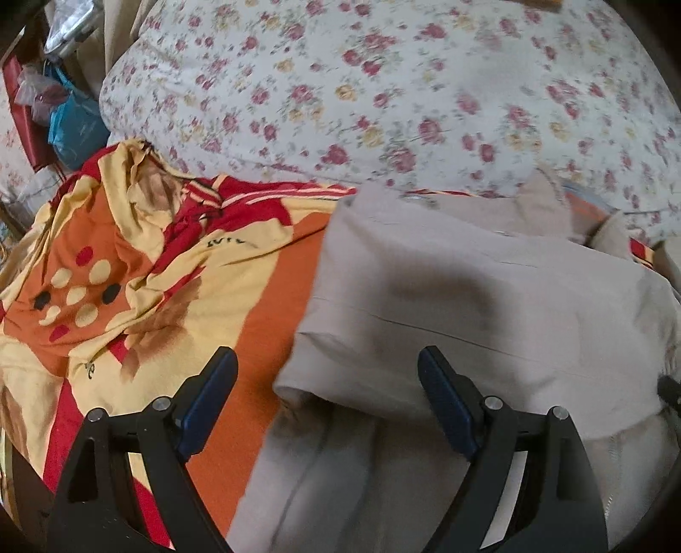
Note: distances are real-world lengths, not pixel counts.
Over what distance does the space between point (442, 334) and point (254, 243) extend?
0.635 ft

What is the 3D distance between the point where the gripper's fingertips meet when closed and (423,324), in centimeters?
5.6

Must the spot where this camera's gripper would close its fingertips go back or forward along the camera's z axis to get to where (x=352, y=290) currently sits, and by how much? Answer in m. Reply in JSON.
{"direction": "forward", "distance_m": 0.030}

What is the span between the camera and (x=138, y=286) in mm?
256

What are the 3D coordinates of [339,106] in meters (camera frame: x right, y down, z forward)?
(0.014, -0.202, 0.261)

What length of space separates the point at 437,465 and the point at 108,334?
0.303 metres

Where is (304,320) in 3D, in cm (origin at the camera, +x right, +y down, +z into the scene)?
(-1.4, 2.5, 15.5)

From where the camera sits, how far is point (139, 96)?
33.5 centimetres

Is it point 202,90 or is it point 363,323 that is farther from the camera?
point 202,90

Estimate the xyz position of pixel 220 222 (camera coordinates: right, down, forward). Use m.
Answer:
(-0.137, -0.072, 0.310)

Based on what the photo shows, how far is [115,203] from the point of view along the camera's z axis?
286 mm

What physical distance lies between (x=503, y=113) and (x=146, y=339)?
43.9 centimetres

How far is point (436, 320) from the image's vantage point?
141mm

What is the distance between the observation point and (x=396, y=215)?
18.5 centimetres

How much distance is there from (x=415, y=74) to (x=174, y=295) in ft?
1.133

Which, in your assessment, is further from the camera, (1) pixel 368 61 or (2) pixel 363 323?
(1) pixel 368 61

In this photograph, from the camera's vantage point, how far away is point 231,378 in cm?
10.2

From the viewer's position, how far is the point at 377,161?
275 mm

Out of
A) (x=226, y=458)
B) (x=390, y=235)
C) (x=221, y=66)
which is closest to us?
(x=226, y=458)

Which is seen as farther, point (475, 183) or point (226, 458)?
point (475, 183)

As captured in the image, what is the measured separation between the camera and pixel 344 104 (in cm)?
25.8

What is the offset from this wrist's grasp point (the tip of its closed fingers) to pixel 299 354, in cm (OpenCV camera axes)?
(-1.5, 0.5, 0.4)

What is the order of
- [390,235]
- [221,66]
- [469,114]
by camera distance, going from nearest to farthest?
[390,235] < [469,114] < [221,66]

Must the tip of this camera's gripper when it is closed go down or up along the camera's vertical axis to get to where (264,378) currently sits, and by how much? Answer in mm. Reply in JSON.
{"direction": "down", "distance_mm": 31}

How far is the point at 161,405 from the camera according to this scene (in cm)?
6.5

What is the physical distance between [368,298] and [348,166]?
0.198 metres
